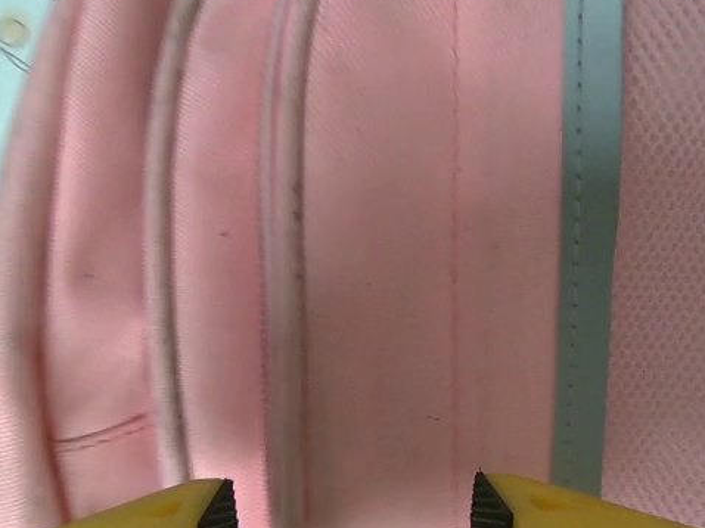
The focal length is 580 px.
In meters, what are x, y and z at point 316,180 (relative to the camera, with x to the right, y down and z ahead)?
(-0.008, -0.018, 0.130)

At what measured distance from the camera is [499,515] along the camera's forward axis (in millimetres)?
78

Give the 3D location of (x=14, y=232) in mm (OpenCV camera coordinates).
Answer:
(-78, -7, 132)

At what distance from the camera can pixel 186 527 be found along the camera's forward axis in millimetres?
72

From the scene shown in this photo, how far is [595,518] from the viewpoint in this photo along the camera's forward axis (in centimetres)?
7.2

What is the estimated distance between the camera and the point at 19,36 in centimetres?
17.5

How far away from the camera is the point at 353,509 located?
0.128 metres

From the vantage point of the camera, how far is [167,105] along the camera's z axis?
0.458ft

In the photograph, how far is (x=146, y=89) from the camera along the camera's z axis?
0.142 m

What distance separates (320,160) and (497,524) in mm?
83

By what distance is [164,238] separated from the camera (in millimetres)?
137

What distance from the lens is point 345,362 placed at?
0.129 metres

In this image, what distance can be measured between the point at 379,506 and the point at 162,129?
0.334ft

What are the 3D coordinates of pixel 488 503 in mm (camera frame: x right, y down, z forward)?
(20, 35, 83)
